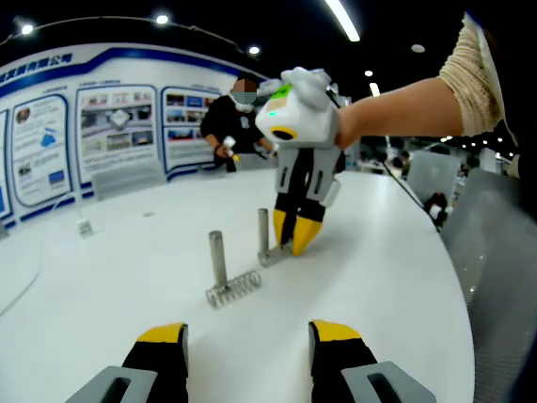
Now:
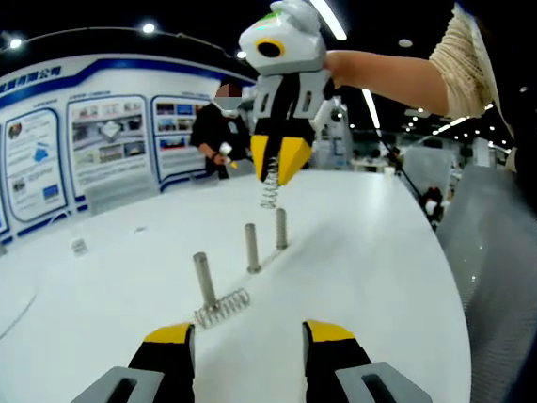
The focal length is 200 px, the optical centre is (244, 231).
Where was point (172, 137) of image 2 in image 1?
[181, 129]
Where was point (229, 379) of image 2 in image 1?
[241, 359]
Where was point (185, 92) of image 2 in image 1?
[195, 85]
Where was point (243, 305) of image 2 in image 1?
[254, 287]
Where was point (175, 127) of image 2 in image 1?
[184, 119]
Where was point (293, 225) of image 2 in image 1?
hidden
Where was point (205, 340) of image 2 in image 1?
[216, 320]
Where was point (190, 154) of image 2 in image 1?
[198, 147]
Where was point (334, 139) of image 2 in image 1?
hidden
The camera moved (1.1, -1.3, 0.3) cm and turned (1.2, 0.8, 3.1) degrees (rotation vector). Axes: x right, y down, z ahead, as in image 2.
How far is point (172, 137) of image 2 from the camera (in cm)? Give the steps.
In image 1: (181, 129)
Lens distortion: too large to triangulate
Depth by eye ~ 209.9 cm
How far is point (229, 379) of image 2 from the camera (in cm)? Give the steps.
In image 1: (241, 359)
Lens distortion: too large to triangulate
Depth by eye ~ 10.7 cm
